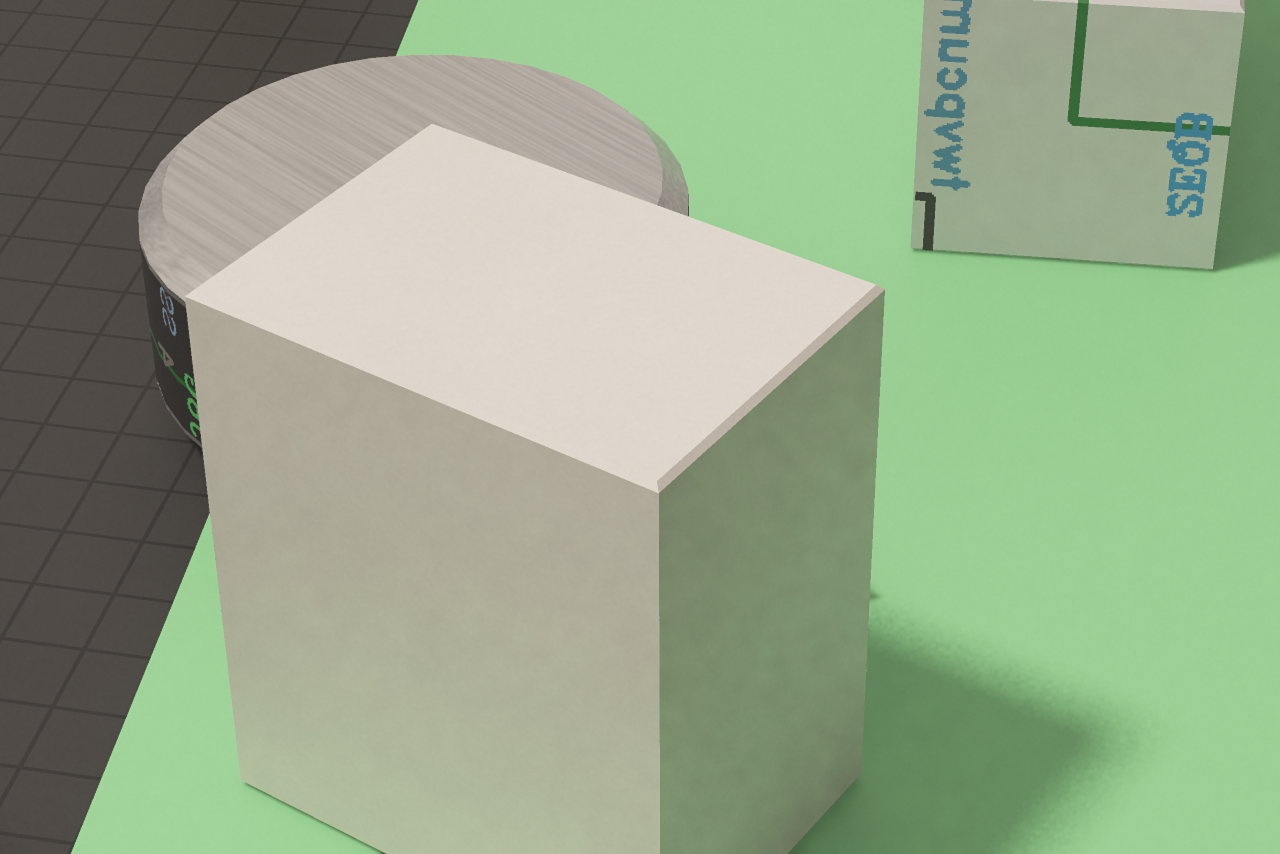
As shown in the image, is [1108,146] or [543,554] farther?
[1108,146]

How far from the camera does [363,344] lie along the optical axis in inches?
13.96

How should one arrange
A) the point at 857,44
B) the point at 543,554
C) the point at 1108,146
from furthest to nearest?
the point at 857,44
the point at 1108,146
the point at 543,554

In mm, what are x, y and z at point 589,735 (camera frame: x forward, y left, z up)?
(362, 6, -37)

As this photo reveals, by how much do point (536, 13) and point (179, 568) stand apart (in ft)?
0.562

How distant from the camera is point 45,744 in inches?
16.61

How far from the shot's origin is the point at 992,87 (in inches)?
19.47

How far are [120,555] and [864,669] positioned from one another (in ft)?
0.398

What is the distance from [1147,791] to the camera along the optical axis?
0.409m

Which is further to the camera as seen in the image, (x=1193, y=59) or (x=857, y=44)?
(x=857, y=44)

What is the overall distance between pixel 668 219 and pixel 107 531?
0.126m

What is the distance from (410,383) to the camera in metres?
0.349

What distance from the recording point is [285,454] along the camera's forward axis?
36.8cm

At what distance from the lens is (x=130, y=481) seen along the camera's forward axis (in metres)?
0.470

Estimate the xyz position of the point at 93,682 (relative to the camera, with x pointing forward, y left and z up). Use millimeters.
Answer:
(432, 78, -36)

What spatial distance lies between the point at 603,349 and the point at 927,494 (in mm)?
120

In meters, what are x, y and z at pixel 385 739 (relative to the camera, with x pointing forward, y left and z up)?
(0.386, 0.032, -0.040)

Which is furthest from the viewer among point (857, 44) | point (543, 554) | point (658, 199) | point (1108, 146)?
point (857, 44)

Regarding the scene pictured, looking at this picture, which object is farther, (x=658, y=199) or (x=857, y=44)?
(x=857, y=44)

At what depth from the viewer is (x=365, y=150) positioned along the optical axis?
1.562ft

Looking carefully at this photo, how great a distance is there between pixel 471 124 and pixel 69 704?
0.378ft

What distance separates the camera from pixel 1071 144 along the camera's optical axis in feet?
1.637

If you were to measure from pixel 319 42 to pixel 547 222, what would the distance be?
21.6 cm
